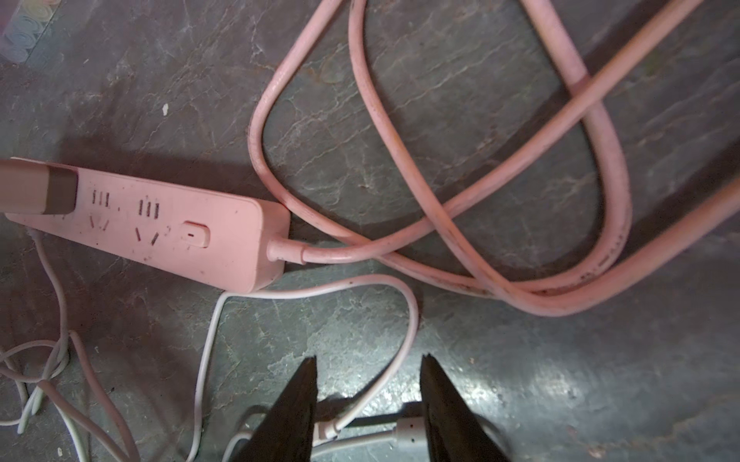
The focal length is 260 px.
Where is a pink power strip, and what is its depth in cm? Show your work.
Location: (196, 233)
Endpoints: (140, 262), (156, 181)
Apparent size = √((156 − 140)² + (262 − 181)²) = 83 px
Physical size ≈ 4.3 cm
Depth = focal length × physical size / apparent size = 260 × 4.3 / 83 = 13.5 cm
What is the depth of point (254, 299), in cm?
15.6
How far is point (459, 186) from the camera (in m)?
0.118
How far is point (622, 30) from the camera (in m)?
0.100
